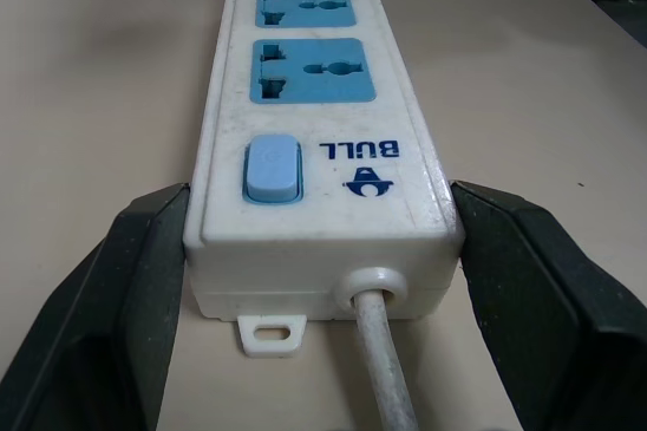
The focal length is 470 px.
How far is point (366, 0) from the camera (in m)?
0.162
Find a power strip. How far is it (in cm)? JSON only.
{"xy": [322, 204], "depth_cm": 9.6}
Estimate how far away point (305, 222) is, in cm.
9.3
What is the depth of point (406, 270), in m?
0.096
